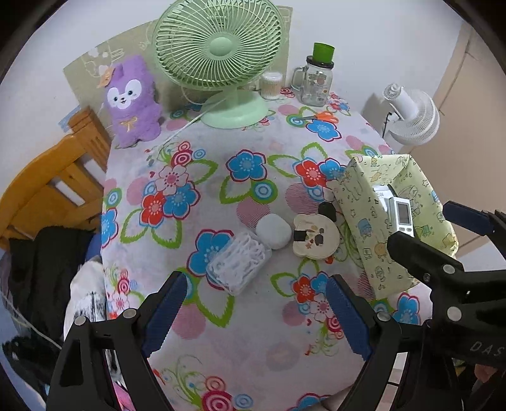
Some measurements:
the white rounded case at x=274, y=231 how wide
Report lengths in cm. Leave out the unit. 6
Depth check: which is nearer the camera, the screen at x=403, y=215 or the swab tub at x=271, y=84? screen
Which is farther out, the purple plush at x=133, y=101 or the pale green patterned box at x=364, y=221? purple plush
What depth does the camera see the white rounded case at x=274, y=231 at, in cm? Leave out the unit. 28
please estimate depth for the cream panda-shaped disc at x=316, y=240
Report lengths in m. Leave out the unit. 0.29
